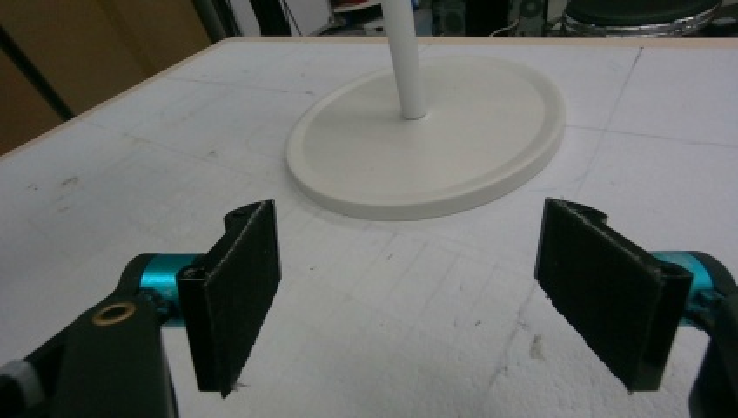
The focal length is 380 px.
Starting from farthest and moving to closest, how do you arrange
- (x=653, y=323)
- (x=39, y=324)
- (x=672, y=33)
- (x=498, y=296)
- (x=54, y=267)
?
(x=672, y=33) → (x=54, y=267) → (x=39, y=324) → (x=498, y=296) → (x=653, y=323)

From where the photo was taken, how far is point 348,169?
255 mm

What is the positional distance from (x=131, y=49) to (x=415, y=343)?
6.411ft

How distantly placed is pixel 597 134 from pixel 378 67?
24.0cm

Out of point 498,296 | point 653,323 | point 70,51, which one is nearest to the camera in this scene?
point 653,323

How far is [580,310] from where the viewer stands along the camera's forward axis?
8.6cm

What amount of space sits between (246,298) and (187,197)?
0.822 feet

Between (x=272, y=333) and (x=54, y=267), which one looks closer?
(x=272, y=333)

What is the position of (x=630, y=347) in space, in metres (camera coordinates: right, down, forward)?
(0.050, 0.027, 0.072)

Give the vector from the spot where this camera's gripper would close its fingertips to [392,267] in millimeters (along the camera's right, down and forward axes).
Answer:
(4, 24, 86)

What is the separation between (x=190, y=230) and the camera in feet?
0.87

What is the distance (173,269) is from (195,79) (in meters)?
0.54

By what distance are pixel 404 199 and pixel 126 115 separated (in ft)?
1.45

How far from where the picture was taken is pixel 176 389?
17.5 cm

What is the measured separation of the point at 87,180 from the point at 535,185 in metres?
0.40

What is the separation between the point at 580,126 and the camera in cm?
25.0

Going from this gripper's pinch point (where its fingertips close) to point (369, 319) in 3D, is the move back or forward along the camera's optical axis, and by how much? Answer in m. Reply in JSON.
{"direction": "forward", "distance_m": 0.066}

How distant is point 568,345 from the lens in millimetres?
149

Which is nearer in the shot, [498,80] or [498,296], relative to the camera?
[498,296]

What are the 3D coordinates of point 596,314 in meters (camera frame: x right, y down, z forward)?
(0.049, 0.023, 0.081)

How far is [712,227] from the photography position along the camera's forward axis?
173mm

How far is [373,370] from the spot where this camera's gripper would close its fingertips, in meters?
0.08

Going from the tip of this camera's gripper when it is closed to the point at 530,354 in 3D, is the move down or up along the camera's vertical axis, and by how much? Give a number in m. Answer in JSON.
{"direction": "down", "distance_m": 0.051}

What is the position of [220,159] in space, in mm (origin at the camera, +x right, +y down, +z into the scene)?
(-132, -44, 335)

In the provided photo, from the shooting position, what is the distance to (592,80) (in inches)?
11.39

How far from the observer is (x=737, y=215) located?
0.572 ft

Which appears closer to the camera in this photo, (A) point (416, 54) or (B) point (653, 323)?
(B) point (653, 323)
